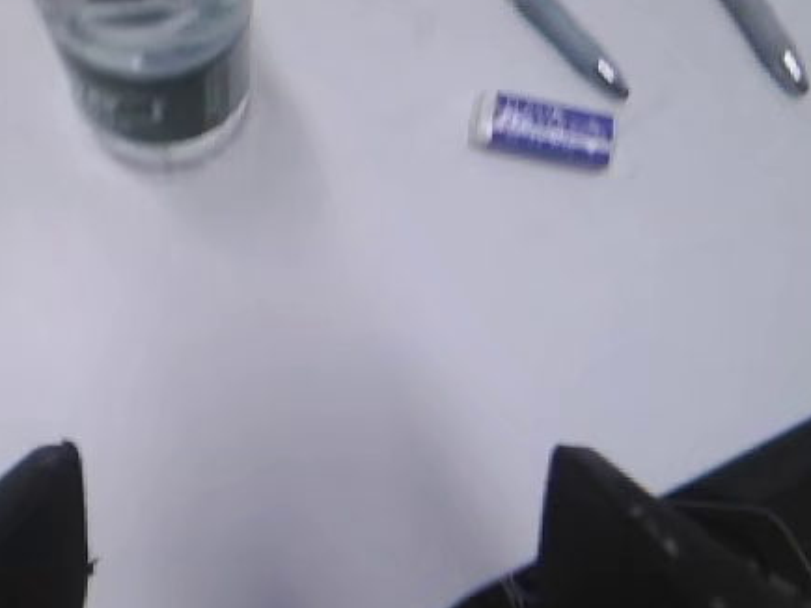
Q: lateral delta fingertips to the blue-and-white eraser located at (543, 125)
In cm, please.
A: Right 8.4 centimeters.
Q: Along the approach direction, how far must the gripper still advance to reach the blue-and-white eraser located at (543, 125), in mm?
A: Approximately 221 millimeters.
